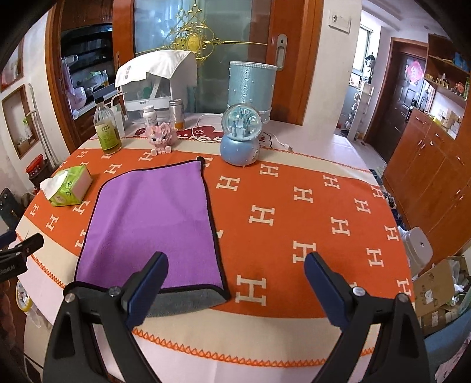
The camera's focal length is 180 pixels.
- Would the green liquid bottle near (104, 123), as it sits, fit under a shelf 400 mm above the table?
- yes
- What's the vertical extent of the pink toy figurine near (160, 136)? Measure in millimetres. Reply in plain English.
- In this pose, the height of the pink toy figurine near (160, 136) is 78 mm.
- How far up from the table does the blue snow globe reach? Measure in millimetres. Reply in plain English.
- As it sits, the blue snow globe is 140 mm tall.
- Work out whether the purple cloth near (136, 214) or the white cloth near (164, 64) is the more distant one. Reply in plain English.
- Of the purple cloth near (136, 214) and the white cloth near (164, 64), the camera is farther from the white cloth.
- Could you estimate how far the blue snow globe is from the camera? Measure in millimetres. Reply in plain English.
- From the viewpoint of this photo, the blue snow globe is 392 mm away.
